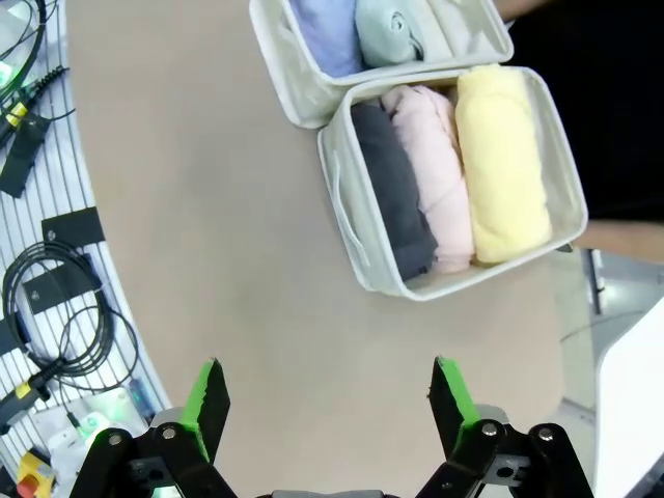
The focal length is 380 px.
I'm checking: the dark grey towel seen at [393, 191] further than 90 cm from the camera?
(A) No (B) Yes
(A)
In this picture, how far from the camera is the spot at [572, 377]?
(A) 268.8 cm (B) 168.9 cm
(B)
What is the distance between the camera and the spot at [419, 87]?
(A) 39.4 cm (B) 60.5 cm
(A)
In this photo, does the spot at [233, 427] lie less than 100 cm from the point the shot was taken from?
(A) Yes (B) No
(A)
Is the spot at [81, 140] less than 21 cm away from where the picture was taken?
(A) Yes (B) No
(B)
